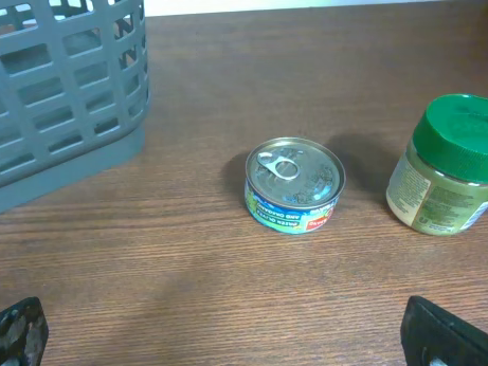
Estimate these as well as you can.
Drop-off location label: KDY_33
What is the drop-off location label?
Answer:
The drop-off location label is KDY_33.
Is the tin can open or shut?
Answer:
The tin can is shut, with its pull tab lying flat on the lid.
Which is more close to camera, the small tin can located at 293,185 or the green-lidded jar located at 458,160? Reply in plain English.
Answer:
In the depth comparison of the small tin can located at 293,185 and the green-lidded jar located at 458,160, the closer one is the green-lidded jar.
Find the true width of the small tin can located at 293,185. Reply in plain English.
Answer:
Width-wise, the small tin can located at 293,185 comes in at 0.074 meters.
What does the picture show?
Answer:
A small tin can, a jar with a green lid and part of a blue-grey plastic basket sit on a wooden table.
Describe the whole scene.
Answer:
A brown wooden tabletop holds a small pull-tab can near the middle and a green-lidded jar on the right. A blue-grey basket with a grid of holes is partly visible at the upper left. Dark gripper tips show at the two lower corners.
